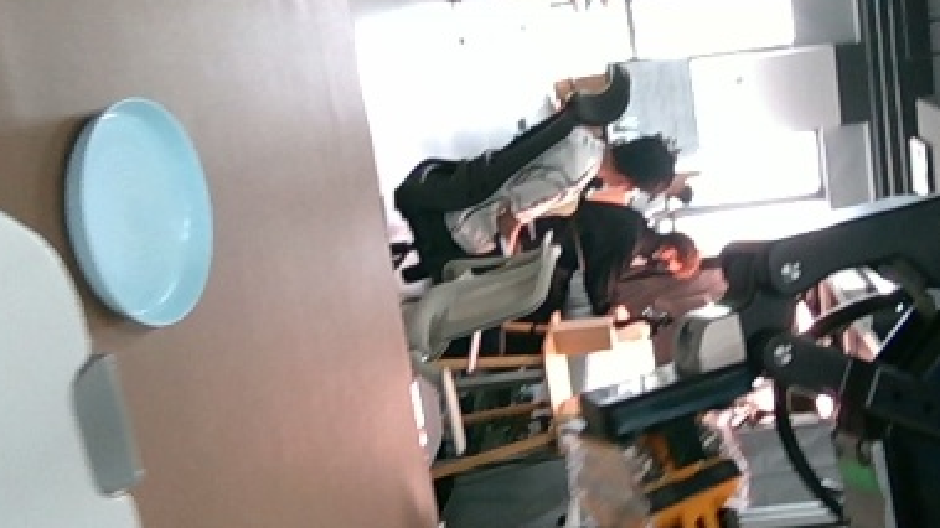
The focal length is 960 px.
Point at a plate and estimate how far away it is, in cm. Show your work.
Position in the image: (140, 214)
Opposite edges: (140, 100), (140, 321)
Size in pixels = 321 − 100 = 221 px
Physical size ≈ 18.2 cm
Depth = focal length × physical size ÷ size in pixels = 960 × 18.2 ÷ 221 = 79.1 cm
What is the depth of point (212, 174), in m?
0.938
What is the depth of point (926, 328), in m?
0.280
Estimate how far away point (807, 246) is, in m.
0.297
